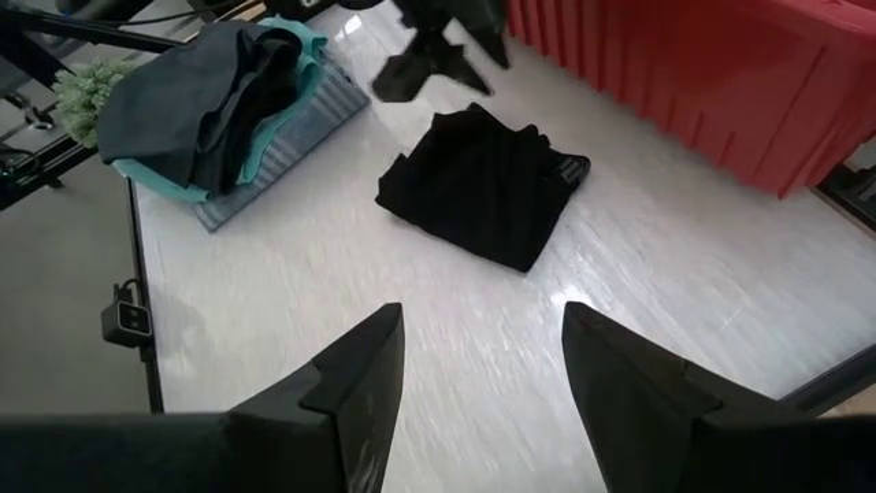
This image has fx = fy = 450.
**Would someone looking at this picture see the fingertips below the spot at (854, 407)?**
no

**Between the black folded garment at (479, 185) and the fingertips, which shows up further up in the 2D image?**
the black folded garment at (479, 185)

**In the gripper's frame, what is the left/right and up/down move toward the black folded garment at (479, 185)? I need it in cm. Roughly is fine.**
3 cm to the right, then 5 cm down

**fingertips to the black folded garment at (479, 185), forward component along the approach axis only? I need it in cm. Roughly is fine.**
40 cm

